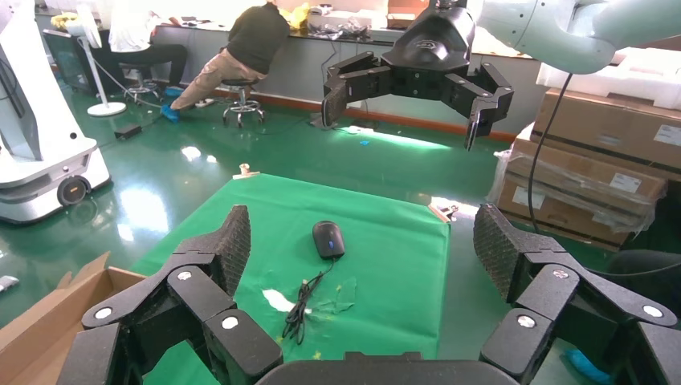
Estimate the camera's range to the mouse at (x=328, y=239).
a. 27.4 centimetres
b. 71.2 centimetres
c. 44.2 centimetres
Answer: b
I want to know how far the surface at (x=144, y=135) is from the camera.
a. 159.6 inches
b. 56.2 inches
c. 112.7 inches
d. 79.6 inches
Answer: c
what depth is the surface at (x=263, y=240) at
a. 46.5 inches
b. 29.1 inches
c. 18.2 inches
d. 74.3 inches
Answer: b
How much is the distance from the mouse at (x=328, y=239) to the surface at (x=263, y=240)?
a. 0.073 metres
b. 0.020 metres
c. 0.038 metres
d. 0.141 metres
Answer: d
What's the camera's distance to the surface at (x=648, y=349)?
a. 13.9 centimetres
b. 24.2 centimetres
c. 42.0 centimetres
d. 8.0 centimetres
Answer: d
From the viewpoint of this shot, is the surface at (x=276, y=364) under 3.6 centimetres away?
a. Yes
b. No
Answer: b
